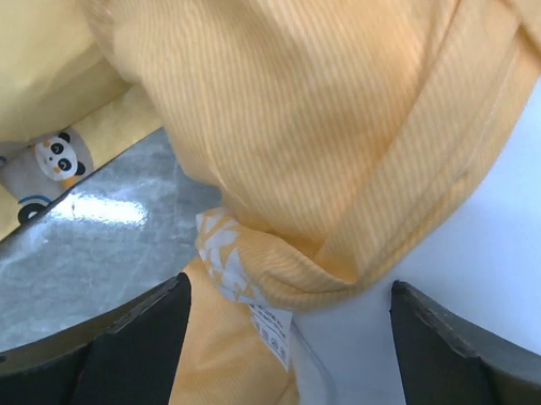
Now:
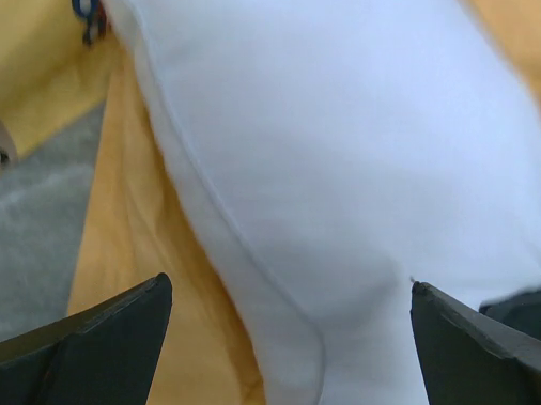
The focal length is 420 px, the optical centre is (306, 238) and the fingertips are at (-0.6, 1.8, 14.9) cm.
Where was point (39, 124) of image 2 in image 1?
[115, 138]
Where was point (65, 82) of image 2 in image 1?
[136, 98]
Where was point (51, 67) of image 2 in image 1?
[114, 81]
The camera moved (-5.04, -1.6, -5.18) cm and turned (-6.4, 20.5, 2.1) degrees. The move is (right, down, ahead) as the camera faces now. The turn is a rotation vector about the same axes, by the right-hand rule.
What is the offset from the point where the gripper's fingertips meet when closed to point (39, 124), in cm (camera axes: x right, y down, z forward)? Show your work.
Same point in image 1: (115, 138)
Lens distortion: small
With the camera's turn undone = (115, 138) rotated by (6.4, -20.5, -2.1) degrees = (-134, 61)
Shift in x = -134 - 39 = -173 px
Pixels from centre = -134 - 306 = -440 px
Depth = (focal length * move right - pixels from centre * move ahead) / shift = (420 * (-5.04) - (-440) * (-5.18)) / (-173) = (-2116.8 - 2279.2) / (-173) = -4396 / (-173) = 25.4 cm
Right of the camera: about -16.4 cm
Down from the camera: about -7.0 cm
Offset = (right, down, depth) - fingertips = (-16.4, -7.0, 25.4) - (-0.6, 1.8, 14.9) = (-15.8, -8.8, 10.5) cm
Is that point where the fingertips would close? no
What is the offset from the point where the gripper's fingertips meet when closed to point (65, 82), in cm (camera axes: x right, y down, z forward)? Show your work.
Same point in image 1: (136, 98)
Lens distortion: small
With the camera's turn undone = (136, 98) rotated by (6.4, -20.5, -2.1) degrees = (-105, 8)
Shift in x = -105 - 65 = -170 px
Pixels from centre = -105 - 306 = -411 px
Depth = (focal length * move right - pixels from centre * move ahead) / shift = (420 * (-5.04) - (-411) * (-5.18)) / (-170) = (-2116.8 - 2128.98) / (-170) = -4245.78 / (-170) = 25.0 cm
Right of the camera: about -14.5 cm
Down from the camera: about -9.4 cm
Offset = (right, down, depth) - fingertips = (-14.5, -9.4, 25.0) - (-0.6, 1.8, 14.9) = (-13.9, -11.2, 10.1) cm
Is that point where the fingertips would close? no
